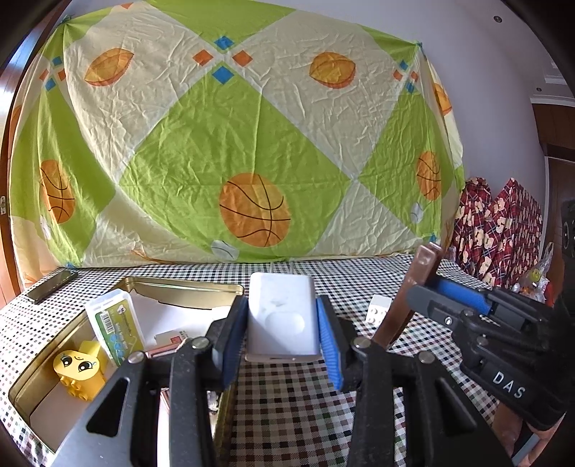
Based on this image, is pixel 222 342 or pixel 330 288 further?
pixel 330 288

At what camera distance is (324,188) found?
48.4 centimetres

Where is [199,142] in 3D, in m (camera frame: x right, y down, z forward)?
(-0.164, -0.208, 0.386)

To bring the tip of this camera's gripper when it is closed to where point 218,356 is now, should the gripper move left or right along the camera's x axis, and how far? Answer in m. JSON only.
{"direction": "left", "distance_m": 0.023}

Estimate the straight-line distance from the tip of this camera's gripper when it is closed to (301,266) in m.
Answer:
0.387

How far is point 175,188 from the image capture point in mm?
402

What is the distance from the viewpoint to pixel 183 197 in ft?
1.351

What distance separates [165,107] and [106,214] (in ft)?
0.888

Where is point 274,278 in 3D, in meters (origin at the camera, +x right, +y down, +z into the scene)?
(-0.004, 0.018, 0.120)

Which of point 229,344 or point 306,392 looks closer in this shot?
point 229,344

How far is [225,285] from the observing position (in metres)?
0.296

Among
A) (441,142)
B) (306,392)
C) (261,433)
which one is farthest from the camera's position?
(441,142)

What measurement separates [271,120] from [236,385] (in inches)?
18.33

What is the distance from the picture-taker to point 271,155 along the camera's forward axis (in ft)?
1.423

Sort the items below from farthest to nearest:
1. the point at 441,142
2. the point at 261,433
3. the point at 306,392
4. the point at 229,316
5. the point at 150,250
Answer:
the point at 441,142 > the point at 150,250 > the point at 306,392 > the point at 261,433 > the point at 229,316

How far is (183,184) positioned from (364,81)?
53.0cm

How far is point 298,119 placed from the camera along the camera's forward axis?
0.427 m

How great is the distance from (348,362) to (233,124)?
45.3 centimetres

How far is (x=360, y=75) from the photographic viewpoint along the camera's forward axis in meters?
0.431

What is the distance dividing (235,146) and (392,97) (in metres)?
0.473

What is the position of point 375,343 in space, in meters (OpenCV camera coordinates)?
(0.038, 0.039, 0.076)

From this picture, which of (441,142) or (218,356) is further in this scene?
(441,142)

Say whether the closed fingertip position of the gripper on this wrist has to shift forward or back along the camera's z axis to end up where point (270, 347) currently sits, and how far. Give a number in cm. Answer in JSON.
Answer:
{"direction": "back", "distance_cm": 3.3}

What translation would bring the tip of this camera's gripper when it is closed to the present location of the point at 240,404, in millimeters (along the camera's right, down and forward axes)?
(-37, 111, 31)

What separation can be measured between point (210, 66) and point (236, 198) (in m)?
0.313

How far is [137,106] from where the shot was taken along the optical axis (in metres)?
0.321

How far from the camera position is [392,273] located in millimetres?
475
